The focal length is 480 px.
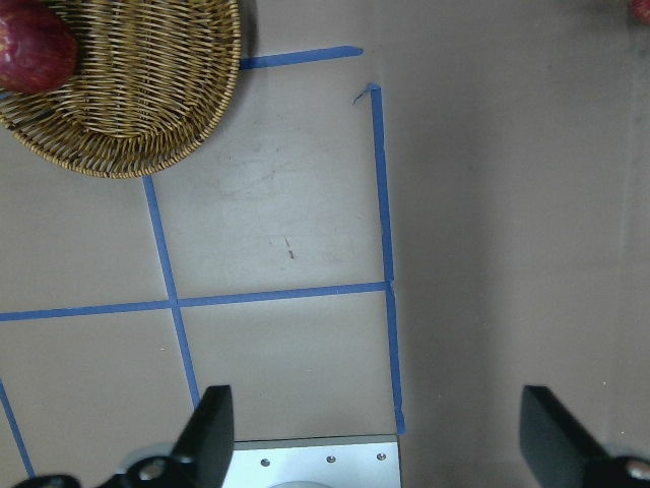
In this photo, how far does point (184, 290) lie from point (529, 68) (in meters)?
0.417

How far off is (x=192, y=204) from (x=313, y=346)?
206 millimetres

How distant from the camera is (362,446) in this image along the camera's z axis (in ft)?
1.859

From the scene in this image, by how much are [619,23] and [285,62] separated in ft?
0.990

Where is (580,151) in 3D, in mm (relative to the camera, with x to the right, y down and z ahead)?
(239, -89, 459)

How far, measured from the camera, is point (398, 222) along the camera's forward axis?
0.491 meters

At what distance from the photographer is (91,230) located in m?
0.509

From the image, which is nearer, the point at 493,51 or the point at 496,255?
the point at 493,51

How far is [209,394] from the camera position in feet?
0.440

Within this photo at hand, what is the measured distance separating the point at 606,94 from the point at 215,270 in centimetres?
42.6

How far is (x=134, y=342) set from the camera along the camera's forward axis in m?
0.552

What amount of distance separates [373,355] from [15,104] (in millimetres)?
440

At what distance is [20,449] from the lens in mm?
613

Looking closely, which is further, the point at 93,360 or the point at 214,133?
the point at 93,360

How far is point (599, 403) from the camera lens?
1.805 feet

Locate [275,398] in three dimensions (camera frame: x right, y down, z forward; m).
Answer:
(-0.069, 0.185, 0.568)

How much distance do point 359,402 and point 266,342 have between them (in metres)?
0.133

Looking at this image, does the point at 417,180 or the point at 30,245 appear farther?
the point at 30,245

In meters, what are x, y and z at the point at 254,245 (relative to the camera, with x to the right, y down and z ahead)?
(-0.085, 0.002, 0.506)

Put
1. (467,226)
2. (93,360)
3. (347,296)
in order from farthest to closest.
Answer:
(93,360) > (347,296) > (467,226)

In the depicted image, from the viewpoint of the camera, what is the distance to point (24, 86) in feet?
1.325

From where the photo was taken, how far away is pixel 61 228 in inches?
20.04

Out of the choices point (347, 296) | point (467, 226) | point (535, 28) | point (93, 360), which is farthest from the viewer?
point (93, 360)
